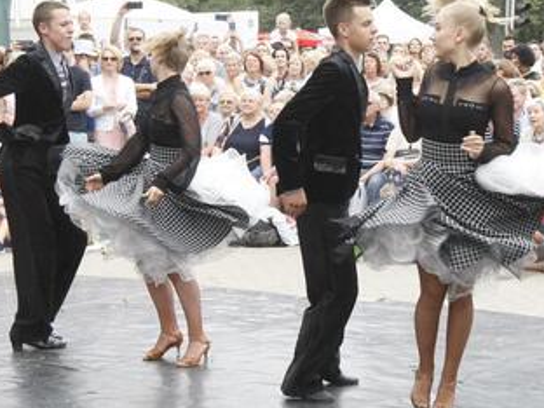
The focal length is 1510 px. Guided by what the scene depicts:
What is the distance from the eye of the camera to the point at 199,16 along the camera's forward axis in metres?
36.2

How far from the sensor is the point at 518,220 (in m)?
6.58

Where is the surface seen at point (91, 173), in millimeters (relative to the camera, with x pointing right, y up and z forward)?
(-956, 162, 8159)

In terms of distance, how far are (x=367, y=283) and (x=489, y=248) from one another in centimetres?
540

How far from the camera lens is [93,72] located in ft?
57.7

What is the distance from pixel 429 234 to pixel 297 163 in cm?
78

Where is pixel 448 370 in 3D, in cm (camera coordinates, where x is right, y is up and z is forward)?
(80, -76, 682)

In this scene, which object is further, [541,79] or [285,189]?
[541,79]

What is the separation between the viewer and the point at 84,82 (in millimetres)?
9051

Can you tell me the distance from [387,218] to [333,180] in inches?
19.7

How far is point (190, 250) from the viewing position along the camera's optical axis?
7862mm

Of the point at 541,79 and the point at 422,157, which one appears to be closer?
the point at 422,157

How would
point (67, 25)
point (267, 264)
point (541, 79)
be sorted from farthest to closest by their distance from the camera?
point (541, 79)
point (267, 264)
point (67, 25)

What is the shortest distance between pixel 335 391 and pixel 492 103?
68.5 inches

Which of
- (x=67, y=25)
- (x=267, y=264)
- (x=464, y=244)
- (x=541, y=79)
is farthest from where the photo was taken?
(x=541, y=79)

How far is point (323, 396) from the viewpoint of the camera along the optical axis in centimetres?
720

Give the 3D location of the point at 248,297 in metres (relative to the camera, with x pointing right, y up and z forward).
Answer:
(-0.16, -0.66, 10.67)

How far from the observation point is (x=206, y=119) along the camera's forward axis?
15.3 metres

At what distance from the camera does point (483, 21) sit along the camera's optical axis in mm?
6694

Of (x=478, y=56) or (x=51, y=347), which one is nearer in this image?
(x=478, y=56)

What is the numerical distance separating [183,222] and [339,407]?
1.43 meters

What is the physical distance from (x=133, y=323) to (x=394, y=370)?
2291 millimetres

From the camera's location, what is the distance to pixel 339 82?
22.5 ft
